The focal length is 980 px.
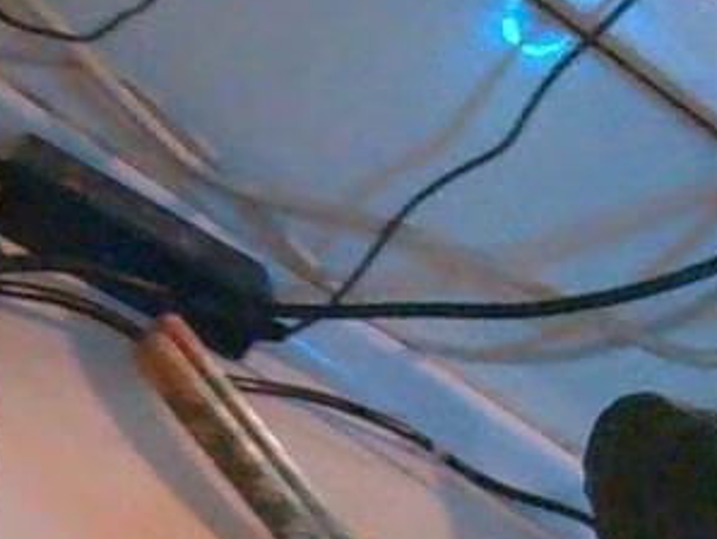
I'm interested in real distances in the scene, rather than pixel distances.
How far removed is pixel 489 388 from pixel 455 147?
0.422ft

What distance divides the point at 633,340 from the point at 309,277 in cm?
16.5

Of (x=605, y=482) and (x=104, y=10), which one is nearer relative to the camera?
(x=605, y=482)

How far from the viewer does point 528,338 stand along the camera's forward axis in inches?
19.81

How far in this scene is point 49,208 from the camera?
397 millimetres

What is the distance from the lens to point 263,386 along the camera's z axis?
42.9 cm

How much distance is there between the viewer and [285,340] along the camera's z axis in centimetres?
45.1

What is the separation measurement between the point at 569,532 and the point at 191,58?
1.022 feet

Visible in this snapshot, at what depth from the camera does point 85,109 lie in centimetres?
44.6

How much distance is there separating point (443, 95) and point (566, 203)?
0.08 m

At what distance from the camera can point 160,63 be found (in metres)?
0.45

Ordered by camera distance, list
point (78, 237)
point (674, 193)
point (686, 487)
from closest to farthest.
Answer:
point (686, 487)
point (78, 237)
point (674, 193)

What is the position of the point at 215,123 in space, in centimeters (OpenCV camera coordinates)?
(-6.8, -6.7, 45.5)

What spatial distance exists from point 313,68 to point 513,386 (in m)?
0.19

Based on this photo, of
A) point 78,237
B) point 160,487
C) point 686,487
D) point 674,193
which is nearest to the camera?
point 686,487

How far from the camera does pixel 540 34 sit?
45.2cm

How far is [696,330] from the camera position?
504 mm

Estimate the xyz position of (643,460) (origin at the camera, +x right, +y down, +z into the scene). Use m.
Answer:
(0.026, 0.018, 0.094)

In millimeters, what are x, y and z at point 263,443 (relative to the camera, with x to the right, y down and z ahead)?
(-17, 30, 164)

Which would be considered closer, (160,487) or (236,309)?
(160,487)

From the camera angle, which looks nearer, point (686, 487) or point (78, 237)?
point (686, 487)

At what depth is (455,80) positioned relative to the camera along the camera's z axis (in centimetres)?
45.5

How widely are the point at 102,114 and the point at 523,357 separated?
242 mm
